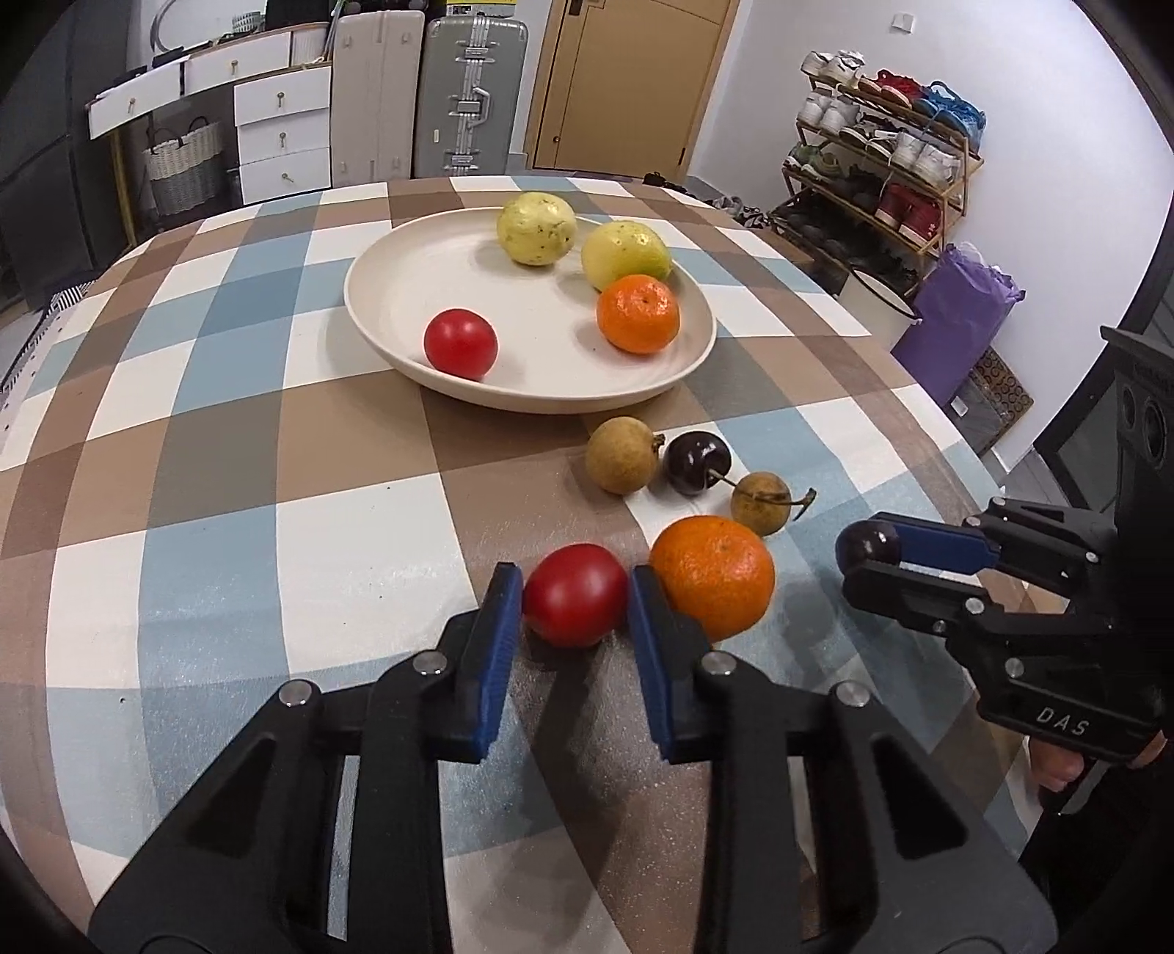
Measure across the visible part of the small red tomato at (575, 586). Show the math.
Real size ≈ 3.6 cm
Opposite edges: (575, 543), (575, 648)
Size in pixels = 648 - 543 = 105 px
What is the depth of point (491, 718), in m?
0.074
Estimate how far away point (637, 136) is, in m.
2.179
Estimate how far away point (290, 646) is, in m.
0.135
